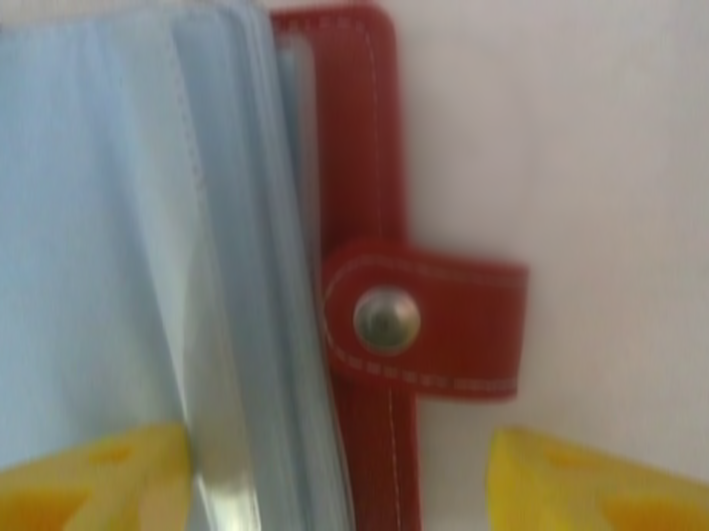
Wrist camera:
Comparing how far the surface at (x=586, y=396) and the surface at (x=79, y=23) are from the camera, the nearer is the surface at (x=79, y=23).
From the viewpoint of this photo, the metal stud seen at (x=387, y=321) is nine centimetres away.
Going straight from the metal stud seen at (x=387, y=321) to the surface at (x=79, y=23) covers six centimetres.
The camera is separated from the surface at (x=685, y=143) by ten centimetres.
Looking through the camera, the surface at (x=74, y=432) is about nine centimetres away.
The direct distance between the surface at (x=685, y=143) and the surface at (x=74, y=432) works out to eleven centimetres.
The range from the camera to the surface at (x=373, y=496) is ten centimetres.
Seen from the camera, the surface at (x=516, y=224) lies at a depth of ten centimetres.
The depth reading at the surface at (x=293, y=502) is nine centimetres.
